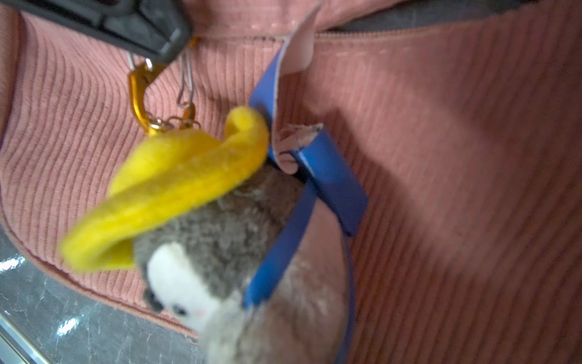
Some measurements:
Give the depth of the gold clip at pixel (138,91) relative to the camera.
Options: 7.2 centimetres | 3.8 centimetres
7.2 centimetres

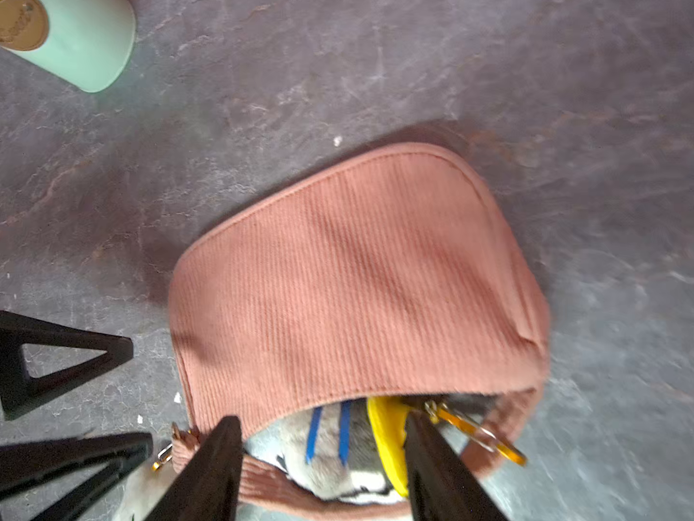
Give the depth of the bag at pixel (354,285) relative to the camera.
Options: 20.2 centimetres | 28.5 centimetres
20.2 centimetres

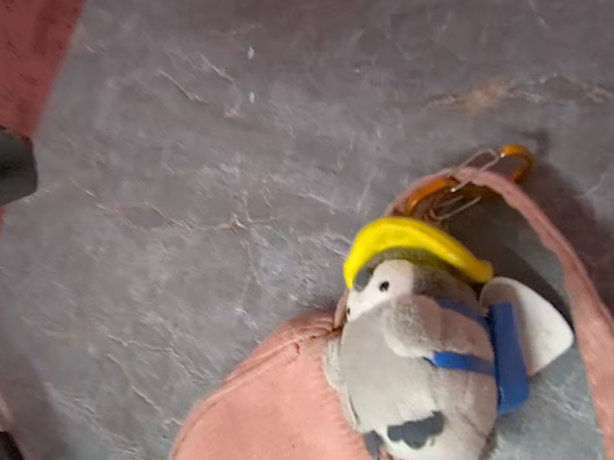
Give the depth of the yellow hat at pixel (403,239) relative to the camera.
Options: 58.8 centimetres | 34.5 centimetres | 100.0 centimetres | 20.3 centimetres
20.3 centimetres

